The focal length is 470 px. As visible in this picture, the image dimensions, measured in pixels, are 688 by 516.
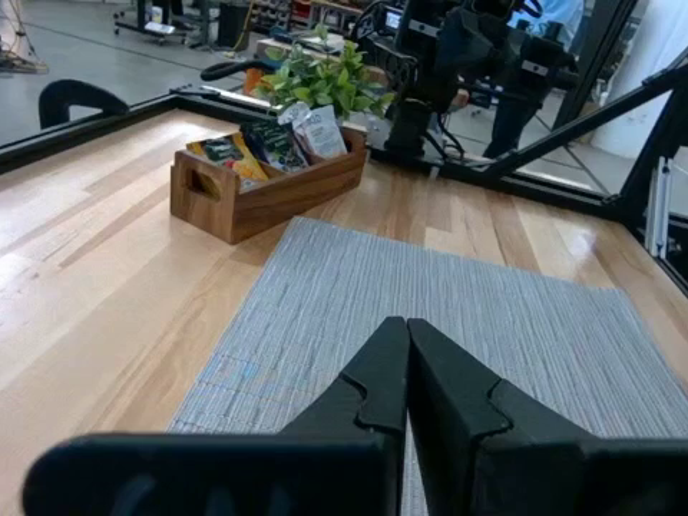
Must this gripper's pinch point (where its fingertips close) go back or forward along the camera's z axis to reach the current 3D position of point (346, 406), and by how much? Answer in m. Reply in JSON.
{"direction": "back", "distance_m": 0.044}

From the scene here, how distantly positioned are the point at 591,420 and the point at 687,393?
0.116 metres

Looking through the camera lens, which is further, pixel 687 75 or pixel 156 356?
pixel 687 75

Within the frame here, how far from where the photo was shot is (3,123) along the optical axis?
2.716 metres

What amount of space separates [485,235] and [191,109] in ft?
1.651

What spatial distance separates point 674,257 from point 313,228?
0.562 metres

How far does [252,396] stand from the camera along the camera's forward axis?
0.282m

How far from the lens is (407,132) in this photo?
2.291 ft

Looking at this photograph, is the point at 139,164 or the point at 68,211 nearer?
the point at 68,211

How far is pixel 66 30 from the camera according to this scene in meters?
4.451

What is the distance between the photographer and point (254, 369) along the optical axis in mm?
300

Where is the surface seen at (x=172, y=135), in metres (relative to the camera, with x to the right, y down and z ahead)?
(-0.228, -0.164, 0.635)

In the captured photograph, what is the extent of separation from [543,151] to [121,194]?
0.589 m

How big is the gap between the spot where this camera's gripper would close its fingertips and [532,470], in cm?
6.4

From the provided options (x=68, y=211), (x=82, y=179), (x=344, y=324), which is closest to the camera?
(x=344, y=324)

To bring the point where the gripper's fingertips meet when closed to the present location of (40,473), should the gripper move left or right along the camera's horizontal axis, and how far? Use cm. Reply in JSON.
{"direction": "left", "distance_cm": 3.9}

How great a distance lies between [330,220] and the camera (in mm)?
508

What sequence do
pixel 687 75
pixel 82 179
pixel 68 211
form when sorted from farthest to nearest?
pixel 687 75, pixel 82 179, pixel 68 211

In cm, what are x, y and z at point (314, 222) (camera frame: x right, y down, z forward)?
(-3.0, -3.7, 49.2)

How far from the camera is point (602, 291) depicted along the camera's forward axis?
47.9 cm

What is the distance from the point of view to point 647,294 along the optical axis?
49.8 cm

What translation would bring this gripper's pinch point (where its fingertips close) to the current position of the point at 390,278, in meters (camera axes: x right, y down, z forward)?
(0.027, -0.001, 0.316)

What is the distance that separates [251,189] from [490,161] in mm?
449

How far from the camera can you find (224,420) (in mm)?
263

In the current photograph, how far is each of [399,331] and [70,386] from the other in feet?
0.795

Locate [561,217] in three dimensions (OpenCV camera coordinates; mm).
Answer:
(319, -60, 662)

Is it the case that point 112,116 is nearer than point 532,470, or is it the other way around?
point 532,470
